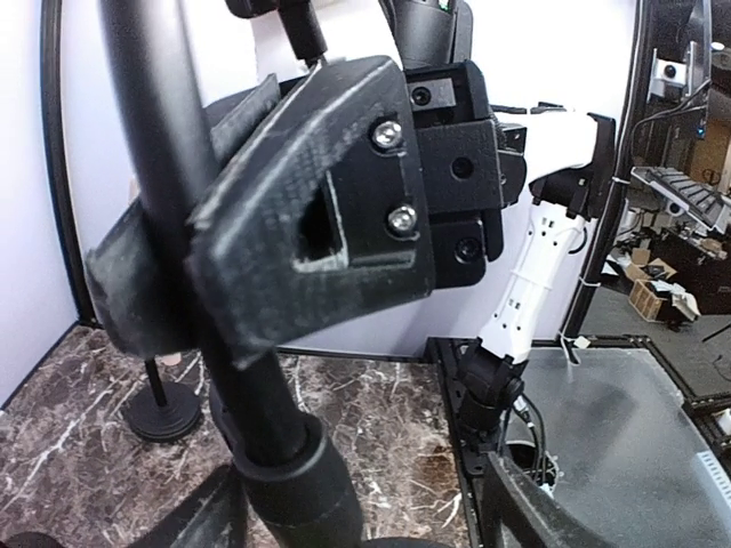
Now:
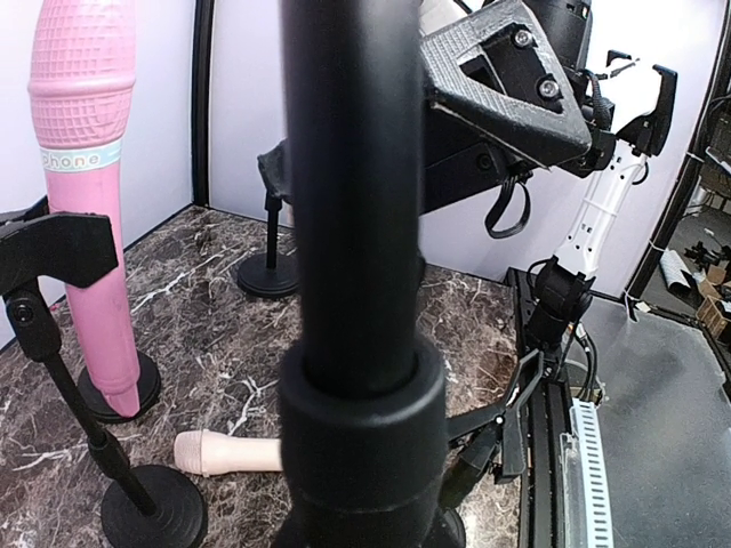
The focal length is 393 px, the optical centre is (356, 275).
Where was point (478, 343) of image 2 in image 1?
[405, 449]
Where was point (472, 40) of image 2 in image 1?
moved
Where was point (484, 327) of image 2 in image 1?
[411, 426]
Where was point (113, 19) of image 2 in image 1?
out of view
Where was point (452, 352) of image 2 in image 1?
[379, 469]
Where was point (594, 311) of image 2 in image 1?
[531, 365]
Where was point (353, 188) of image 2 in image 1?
moved
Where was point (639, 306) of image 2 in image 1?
[577, 343]
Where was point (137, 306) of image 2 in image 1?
[33, 472]
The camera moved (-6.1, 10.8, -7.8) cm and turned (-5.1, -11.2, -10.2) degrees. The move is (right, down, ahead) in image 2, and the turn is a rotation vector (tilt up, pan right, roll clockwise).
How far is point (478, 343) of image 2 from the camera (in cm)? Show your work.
Match in image 1: (405, 449)
Lens distortion: too large to triangulate
Depth ≈ 57.6 cm
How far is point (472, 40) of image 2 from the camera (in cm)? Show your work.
Match in image 1: it moved, so can't triangulate
Depth ≈ 9.7 cm
